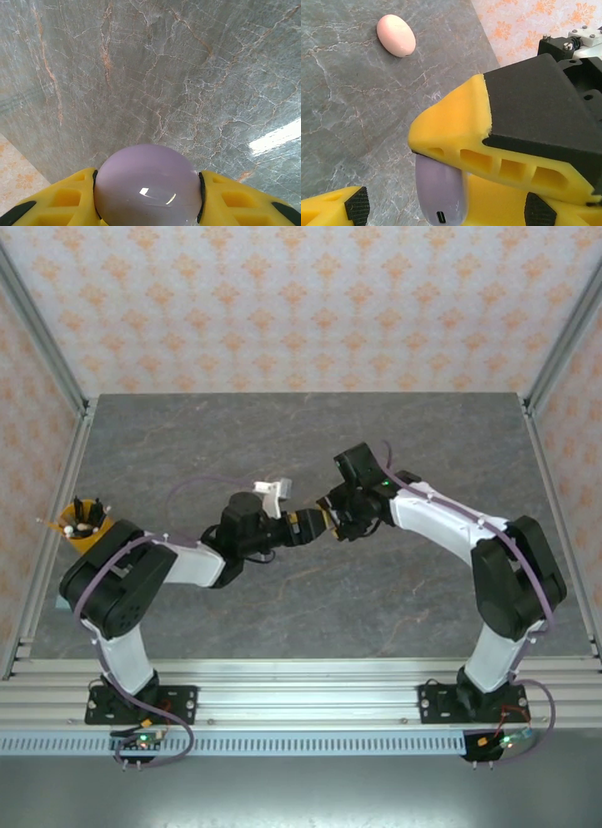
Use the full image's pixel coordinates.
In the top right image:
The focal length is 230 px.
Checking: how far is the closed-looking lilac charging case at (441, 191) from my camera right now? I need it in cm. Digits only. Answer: 8.8
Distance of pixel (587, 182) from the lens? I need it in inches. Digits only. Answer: 2.6
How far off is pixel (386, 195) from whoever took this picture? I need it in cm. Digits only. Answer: 18.2
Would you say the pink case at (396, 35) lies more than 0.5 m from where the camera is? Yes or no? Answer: No
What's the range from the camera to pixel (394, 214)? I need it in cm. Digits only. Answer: 18.3
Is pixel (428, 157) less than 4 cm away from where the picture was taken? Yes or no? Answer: No
